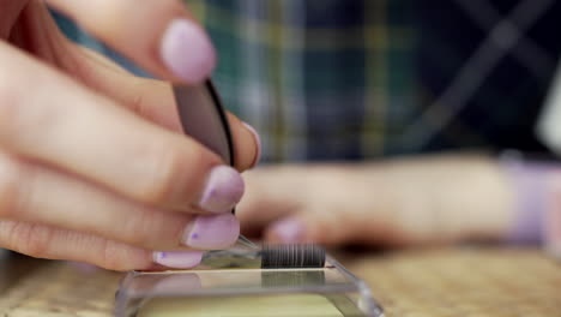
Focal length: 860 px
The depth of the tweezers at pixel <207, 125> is 0.255 metres.
